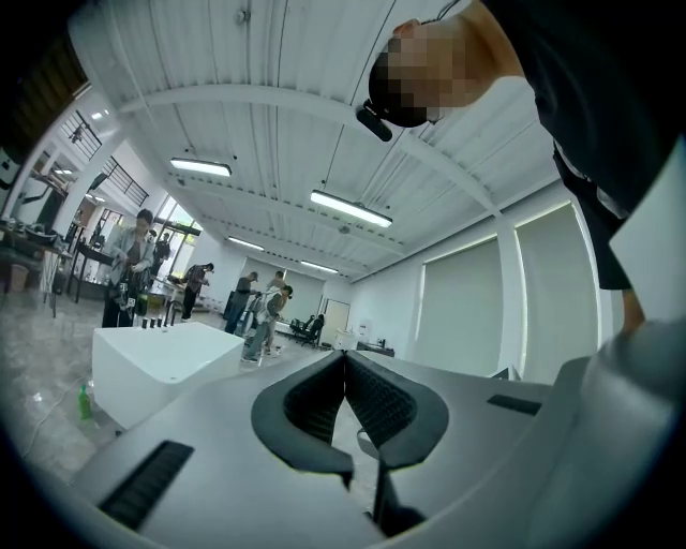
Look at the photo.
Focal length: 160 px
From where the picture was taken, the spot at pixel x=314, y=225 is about 3.41 m away.
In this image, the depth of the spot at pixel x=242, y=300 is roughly 3.25 m.
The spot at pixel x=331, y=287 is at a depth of 5.19 m.
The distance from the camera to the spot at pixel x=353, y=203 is 2.08 m.
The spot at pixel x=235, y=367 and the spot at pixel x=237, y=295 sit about 2.11 m from each other.
